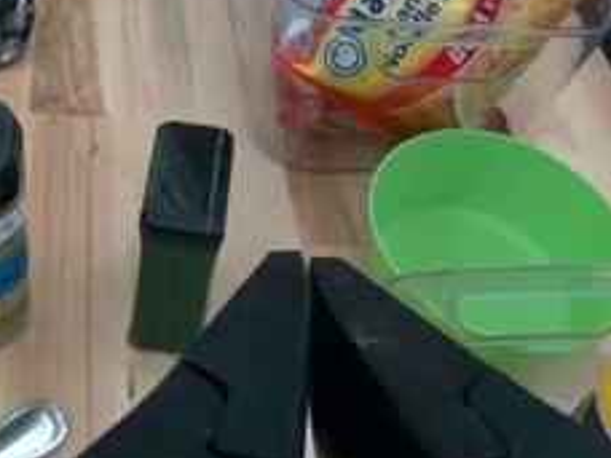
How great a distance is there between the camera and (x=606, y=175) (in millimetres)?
498

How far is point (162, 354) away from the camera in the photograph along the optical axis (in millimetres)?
371

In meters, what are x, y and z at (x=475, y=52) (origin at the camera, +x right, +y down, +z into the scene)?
(0.076, -0.081, 0.398)

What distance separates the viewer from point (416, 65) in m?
0.400

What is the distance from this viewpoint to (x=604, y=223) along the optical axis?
41.3 centimetres

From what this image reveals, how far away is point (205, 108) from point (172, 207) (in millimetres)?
165

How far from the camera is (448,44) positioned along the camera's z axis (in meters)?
0.391

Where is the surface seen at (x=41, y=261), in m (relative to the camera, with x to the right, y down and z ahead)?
(-0.119, 0.014, 0.386)

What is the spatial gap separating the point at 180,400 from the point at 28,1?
44.7 cm

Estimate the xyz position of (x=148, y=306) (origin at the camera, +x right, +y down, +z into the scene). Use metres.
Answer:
(-0.063, 0.030, 0.345)

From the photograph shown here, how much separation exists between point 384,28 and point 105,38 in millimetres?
188

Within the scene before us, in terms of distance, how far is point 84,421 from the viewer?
34.4 cm

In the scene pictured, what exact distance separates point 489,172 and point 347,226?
75 millimetres

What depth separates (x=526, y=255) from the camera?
0.443 meters

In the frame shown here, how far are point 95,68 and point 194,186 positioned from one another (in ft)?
0.599

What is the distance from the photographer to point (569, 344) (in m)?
0.365

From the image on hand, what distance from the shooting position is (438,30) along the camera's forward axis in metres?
0.383
